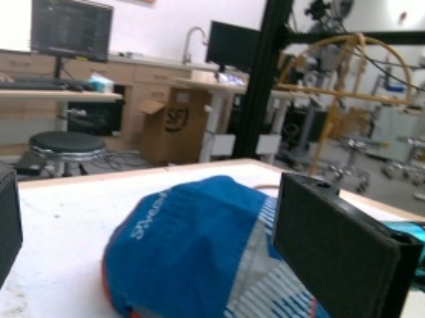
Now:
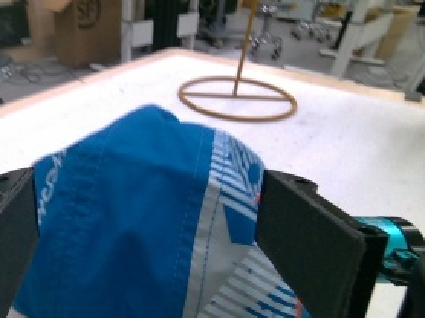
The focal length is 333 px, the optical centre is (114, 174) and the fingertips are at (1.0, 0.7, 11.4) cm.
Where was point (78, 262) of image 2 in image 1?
[169, 250]
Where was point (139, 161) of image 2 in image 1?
[216, 199]
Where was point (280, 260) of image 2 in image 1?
[300, 266]
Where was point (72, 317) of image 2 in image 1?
[156, 286]
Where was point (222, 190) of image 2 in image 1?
[267, 224]
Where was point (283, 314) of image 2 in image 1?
[300, 315]
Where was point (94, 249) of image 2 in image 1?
[180, 244]
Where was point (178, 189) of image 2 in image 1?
[238, 219]
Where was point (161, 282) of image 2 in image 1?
[220, 269]
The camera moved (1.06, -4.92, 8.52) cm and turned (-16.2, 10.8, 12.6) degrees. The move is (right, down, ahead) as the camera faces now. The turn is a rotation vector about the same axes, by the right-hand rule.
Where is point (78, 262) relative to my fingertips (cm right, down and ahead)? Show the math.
Same point in image 1: (169, 250)
Lens distortion: small
Without the rotation = (169, 250) rotated by (16.2, -10.8, -12.6) degrees = (110, 148)
Parallax in y = 148 - 262 = -114 px
Pixels from centre = 148 - 174 = -26 px
Depth = (focal length * move down - pixels from centre * move ahead) / parallax = (333 * (-4.92) - (-26) * 8.52) / (-114) = (-1638.36 - (-221.52)) / (-114) = -1416.84 / (-114) = 12.4 cm
Right of the camera = (x - centre x) * depth / focal length = (78 - 114) * 12.4 / 333 = -1.3 cm
Down from the camera = (y - centre y) * depth / focal length = (262 - 174) * 12.4 / 333 = 3.3 cm
Offset = (right, down, depth) - fingertips = (-1.3, 3.3, 12.4) - (1.0, 0.7, 11.4) = (-2.3, 2.6, 1.0) cm
Between the fingers? no
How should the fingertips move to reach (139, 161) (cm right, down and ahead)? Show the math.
Same point in image 1: (216, 199)
Lens distortion: small
Without the rotation = (216, 199) rotated by (16.2, -10.8, -12.6) degrees = (145, 89)
Parallax in y = 89 - 161 = -72 px
Pixels from centre = 89 - 174 = -85 px
Depth = (focal length * move down - pixels from centre * move ahead) / parallax = (333 * (-4.92) - (-85) * 8.52) / (-72) = (-1638.36 - (-724.2)) / (-72) = -914.16 / (-72) = 12.7 cm
Right of the camera = (x - centre x) * depth / focal length = (139 - 114) * 12.7 / 333 = 1.0 cm
Down from the camera = (y - centre y) * depth / focal length = (161 - 174) * 12.7 / 333 = -0.5 cm
Offset = (right, down, depth) - fingertips = (1.0, -0.5, 12.7) - (1.0, 0.7, 11.4) = (0.0, -1.2, 1.3) cm
Between the fingers? no
